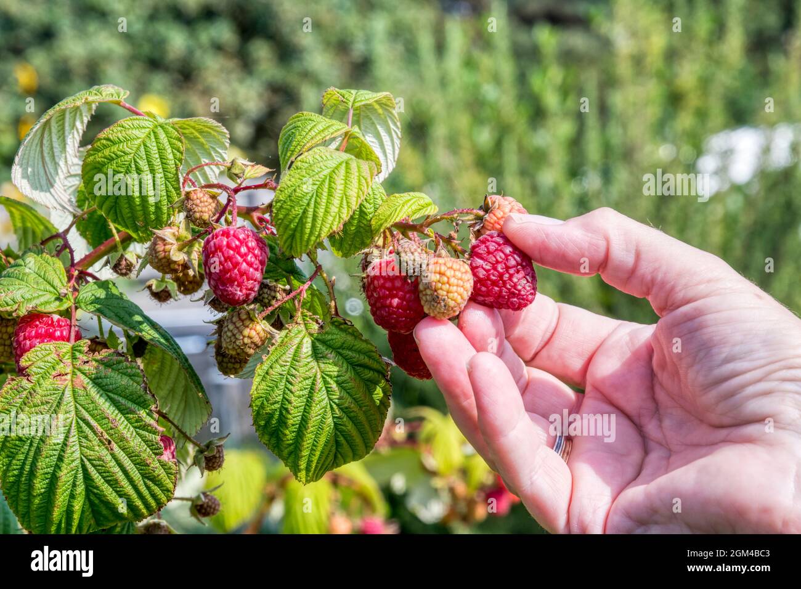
how wide would u say the green leaf seen at (x=320, y=397) is
Give it in meters.
Answer:
To fit around the green leaf seen at (x=320, y=397), the fingers should spread 0.039 m.
What's the minimum gripper opening that fits around the unripe green raspberry seen at (x=445, y=287)? Give it in meters.
Answer:
Measured across, the unripe green raspberry seen at (x=445, y=287) comes to 0.015 m.
Width across the ripe red raspberry seen at (x=235, y=264), please. Give it in meters.
Answer:
The span of the ripe red raspberry seen at (x=235, y=264) from edge to edge is 0.018 m.
Find the real distance, not the image one, between the ripe red raspberry seen at (x=235, y=264) and the unripe green raspberry seen at (x=445, y=287). Give it in meters.
Answer:
The segment joining the ripe red raspberry seen at (x=235, y=264) and the unripe green raspberry seen at (x=445, y=287) has a length of 0.065 m.
Could you estimate how far the unripe green raspberry seen at (x=445, y=287) is from the camera? Give it in meters.
Answer:
The z-distance from the camera to the unripe green raspberry seen at (x=445, y=287) is 0.325 m.
